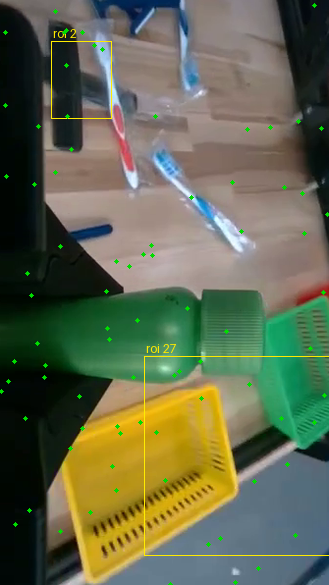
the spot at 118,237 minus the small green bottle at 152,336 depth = 26.2 cm
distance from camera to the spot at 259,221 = 43.6 cm
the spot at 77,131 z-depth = 32.1 cm
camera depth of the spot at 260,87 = 46.2 cm
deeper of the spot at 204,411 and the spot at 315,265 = The spot at 315,265
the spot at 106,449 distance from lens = 30.4 cm
